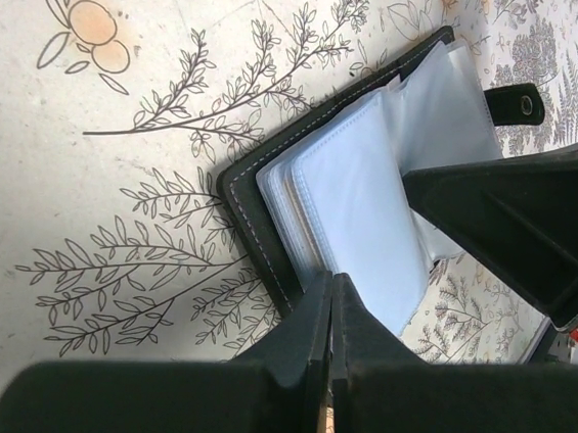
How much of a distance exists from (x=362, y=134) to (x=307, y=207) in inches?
1.58

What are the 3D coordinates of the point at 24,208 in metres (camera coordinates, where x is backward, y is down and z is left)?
(-0.100, -0.002, 0.056)

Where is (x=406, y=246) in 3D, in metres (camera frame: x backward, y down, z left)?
(-0.182, 0.013, -0.050)

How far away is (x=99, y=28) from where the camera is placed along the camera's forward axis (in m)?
0.11

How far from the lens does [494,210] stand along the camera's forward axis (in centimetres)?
17.2

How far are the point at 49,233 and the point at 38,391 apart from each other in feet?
0.26

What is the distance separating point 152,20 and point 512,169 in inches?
5.33

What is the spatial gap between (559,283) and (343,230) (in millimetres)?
92

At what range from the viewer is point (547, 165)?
15.9 centimetres

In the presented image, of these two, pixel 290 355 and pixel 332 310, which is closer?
pixel 290 355

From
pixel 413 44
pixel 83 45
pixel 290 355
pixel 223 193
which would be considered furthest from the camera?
pixel 413 44

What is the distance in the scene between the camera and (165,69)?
4.66 inches

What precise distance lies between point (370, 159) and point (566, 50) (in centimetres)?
32.8

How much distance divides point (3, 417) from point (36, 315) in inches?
3.06

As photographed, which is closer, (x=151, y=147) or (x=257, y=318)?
(x=151, y=147)

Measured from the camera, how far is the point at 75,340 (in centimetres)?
10.8

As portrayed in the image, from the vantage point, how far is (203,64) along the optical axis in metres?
0.13

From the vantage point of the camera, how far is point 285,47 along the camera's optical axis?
146mm

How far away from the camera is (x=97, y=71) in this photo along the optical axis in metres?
0.11

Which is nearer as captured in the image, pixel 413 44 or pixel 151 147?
pixel 151 147

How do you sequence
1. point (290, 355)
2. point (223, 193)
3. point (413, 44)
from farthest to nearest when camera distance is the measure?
1. point (413, 44)
2. point (223, 193)
3. point (290, 355)

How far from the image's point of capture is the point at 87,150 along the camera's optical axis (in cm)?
10.7

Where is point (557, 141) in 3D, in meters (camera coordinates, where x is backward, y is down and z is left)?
(-0.368, -0.068, -0.239)
